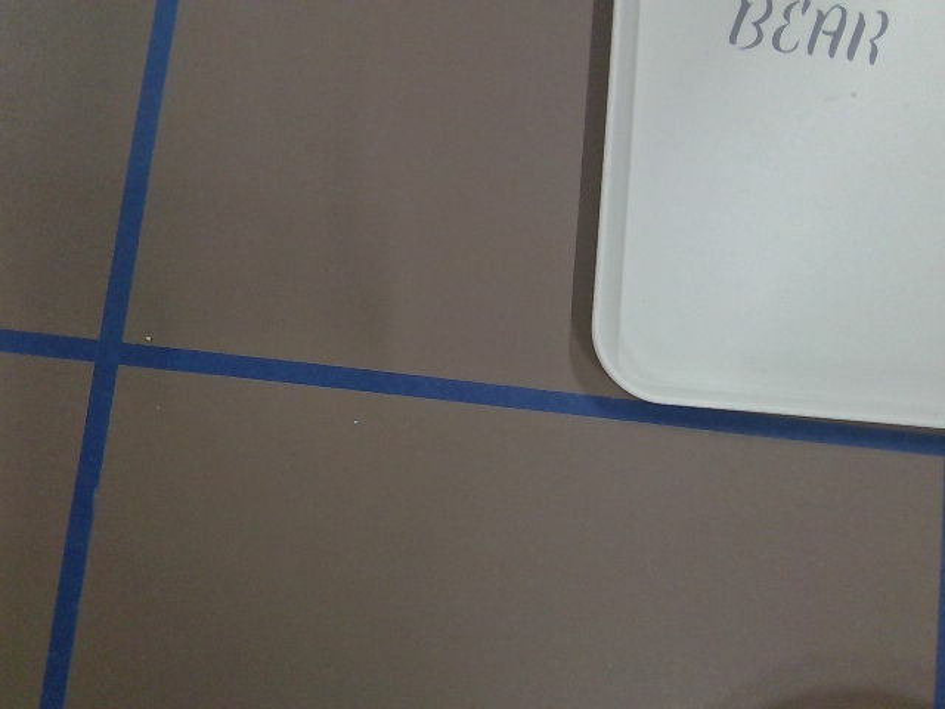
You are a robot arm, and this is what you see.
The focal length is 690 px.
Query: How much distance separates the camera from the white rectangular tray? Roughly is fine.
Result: Roughly 34 cm from the viewpoint.
